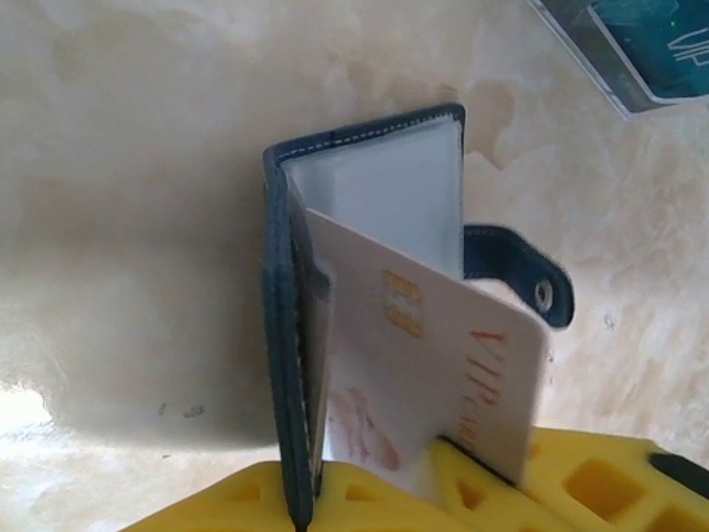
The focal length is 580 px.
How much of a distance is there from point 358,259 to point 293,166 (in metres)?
0.05

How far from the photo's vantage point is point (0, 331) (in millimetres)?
116

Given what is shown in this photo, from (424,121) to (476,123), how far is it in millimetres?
30

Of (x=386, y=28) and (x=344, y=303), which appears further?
(x=386, y=28)

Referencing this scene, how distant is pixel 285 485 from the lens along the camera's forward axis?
0.07 m

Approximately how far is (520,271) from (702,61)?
10.4 centimetres

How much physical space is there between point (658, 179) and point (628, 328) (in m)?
0.08

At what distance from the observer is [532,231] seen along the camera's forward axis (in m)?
0.24

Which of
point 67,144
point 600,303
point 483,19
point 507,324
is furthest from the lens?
point 600,303

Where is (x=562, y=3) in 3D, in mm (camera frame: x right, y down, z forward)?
(67, -85, 198)

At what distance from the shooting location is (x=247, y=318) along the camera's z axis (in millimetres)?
158

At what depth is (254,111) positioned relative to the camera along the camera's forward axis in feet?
0.47

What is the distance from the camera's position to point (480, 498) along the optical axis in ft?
0.33

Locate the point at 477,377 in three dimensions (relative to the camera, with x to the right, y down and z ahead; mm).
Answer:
(20, 18, 96)

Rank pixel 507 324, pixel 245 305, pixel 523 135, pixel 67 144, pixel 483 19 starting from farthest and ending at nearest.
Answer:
pixel 523 135 > pixel 483 19 > pixel 245 305 > pixel 67 144 > pixel 507 324

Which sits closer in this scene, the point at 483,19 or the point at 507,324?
the point at 507,324

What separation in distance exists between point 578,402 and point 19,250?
282mm

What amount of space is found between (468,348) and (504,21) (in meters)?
0.14

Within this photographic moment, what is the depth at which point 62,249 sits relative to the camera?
0.12m

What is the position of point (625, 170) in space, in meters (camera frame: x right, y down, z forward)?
(0.121, -0.042, 0.273)

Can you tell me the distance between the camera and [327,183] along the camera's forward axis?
0.490ft

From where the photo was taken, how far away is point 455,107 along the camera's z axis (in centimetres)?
18.7

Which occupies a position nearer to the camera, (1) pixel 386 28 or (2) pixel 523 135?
(1) pixel 386 28
